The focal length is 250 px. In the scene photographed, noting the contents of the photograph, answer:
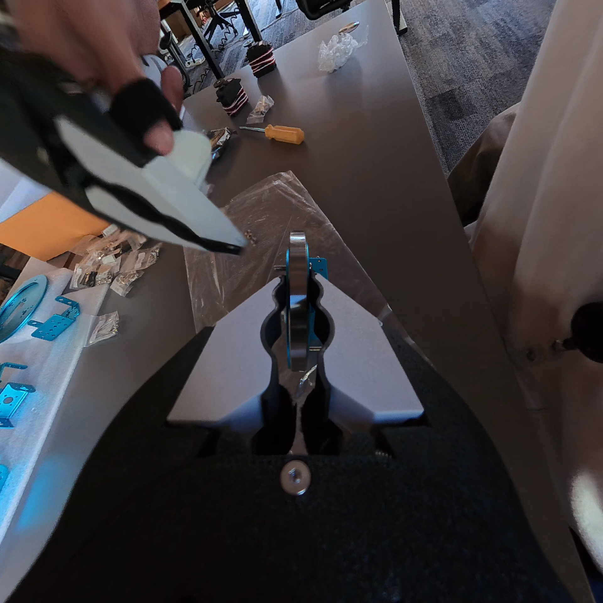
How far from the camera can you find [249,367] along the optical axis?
78 mm

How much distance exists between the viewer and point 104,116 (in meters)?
0.118

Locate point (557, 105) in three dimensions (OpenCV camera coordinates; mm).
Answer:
(131, -100, 129)

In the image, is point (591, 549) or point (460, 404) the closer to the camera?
point (460, 404)

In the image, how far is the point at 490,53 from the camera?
1378 mm

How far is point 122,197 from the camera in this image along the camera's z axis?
6.15 inches

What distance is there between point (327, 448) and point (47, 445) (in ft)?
1.017

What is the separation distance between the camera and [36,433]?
0.918 feet

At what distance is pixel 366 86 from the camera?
340 mm

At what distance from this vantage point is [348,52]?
373mm

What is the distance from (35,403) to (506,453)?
0.464 m

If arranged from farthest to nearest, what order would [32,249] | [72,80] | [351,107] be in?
1. [32,249]
2. [351,107]
3. [72,80]

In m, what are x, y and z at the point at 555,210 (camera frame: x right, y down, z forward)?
(0.126, -0.045, 0.126)

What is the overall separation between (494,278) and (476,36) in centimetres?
220.4

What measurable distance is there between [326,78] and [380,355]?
474 millimetres

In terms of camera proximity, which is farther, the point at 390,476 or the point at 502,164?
the point at 502,164

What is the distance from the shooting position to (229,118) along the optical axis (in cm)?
45.6

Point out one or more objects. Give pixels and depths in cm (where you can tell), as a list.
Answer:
- yellow-handled screwdriver (284, 133): 33.8 cm
- smooth grey desk (359, 137): 30.0 cm
- round disc assembly (297, 293): 13.0 cm
- crinkled clear plastic sheet (261, 209)
